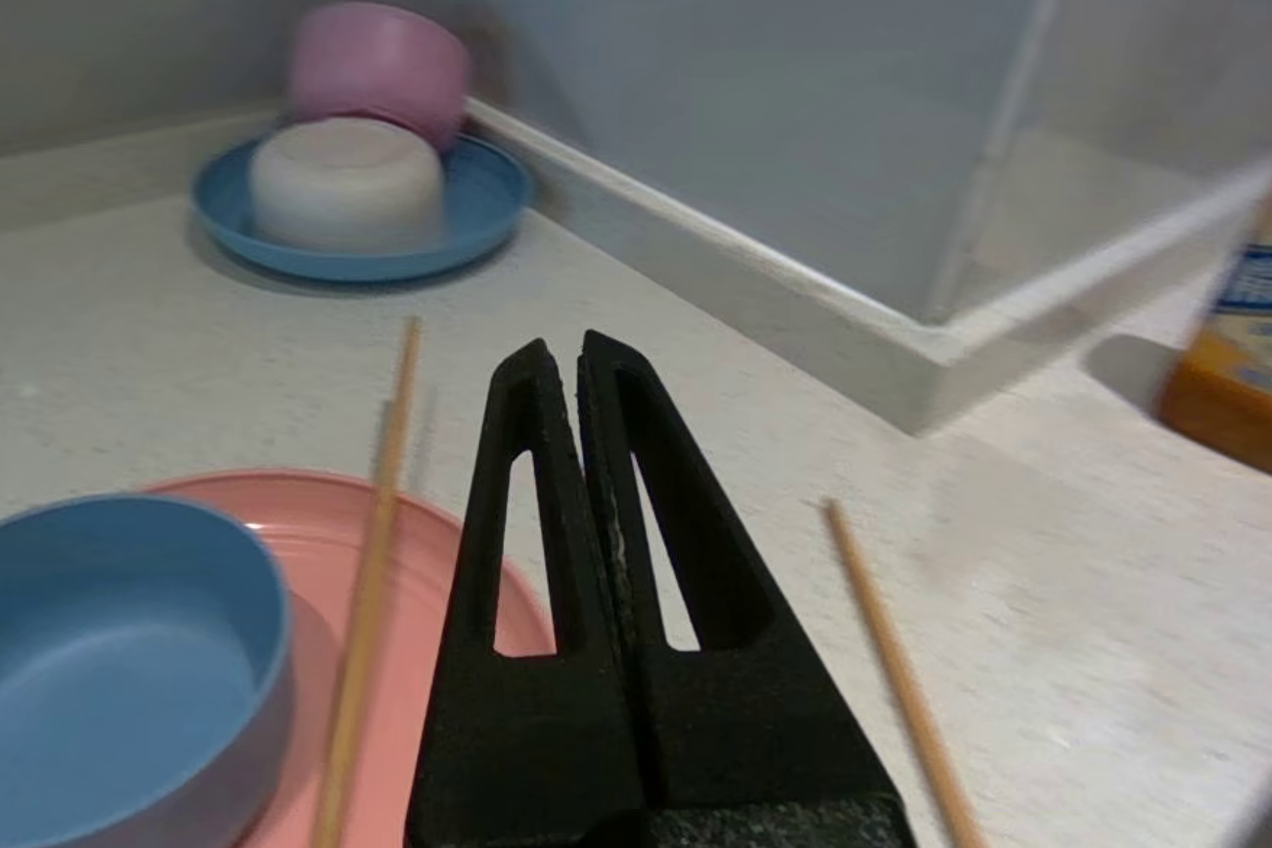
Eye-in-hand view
1. length the bowl located at x=381, y=61 please
(Unit: cm)
10.4 centimetres.
2. Next: the pink plate located at x=297, y=507 or the bowl located at x=381, y=61, which is closer to the camera?
The pink plate, I think.
3. How wide does the bowl located at x=381, y=61 measure, in cm?
6.3 centimetres wide.
